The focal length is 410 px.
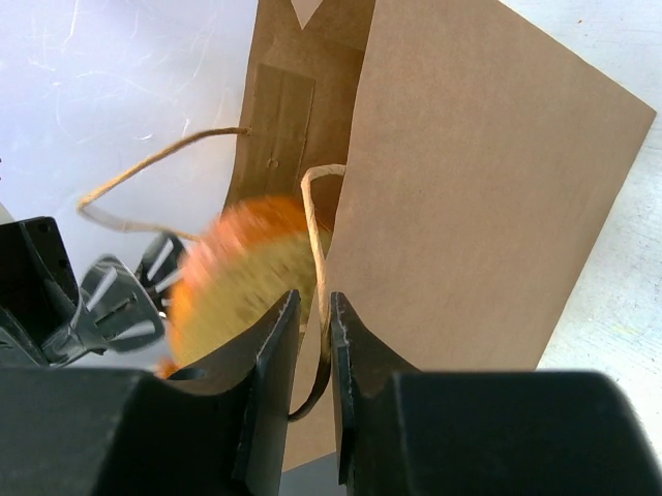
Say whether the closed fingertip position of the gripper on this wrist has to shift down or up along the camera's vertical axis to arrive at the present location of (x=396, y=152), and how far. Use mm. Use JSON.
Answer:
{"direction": "up", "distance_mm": 61}

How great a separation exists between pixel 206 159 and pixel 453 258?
2.200ft

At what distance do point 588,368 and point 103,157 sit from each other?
750 mm

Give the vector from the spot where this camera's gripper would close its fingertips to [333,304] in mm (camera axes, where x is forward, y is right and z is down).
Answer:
(-20, 7, -1)

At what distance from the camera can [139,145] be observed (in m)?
0.710

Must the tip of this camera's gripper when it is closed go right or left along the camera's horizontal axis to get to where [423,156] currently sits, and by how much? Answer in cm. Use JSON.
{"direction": "right", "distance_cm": 4.9}

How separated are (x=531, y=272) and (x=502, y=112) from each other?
14.9cm

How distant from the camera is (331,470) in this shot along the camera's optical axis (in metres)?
0.650

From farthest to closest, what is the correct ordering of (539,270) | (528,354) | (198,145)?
1. (198,145)
2. (528,354)
3. (539,270)

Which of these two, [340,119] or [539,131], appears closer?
[539,131]

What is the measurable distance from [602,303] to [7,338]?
1.564 feet

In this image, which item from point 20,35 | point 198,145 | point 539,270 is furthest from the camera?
point 198,145

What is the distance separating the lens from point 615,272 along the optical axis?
0.356 metres

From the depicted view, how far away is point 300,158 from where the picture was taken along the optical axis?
0.257 metres

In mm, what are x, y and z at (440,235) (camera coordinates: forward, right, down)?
(219, 59, -10)

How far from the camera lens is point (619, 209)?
354 millimetres

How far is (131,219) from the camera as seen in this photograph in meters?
0.759

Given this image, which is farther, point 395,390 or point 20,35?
point 20,35

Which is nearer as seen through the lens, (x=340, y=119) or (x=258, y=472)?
(x=258, y=472)

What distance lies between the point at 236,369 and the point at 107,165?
0.738 m

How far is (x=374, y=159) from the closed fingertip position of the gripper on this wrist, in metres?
0.065

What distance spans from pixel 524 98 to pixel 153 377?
0.234 m

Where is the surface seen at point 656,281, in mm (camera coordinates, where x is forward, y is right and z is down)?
(334, 271, 23)

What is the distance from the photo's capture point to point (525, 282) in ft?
1.015

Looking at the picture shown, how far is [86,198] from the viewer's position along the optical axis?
69.5cm

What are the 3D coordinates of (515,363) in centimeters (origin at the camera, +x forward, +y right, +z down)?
(36.9, 16.9, 10.0)

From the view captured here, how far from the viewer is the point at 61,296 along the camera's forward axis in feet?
1.006
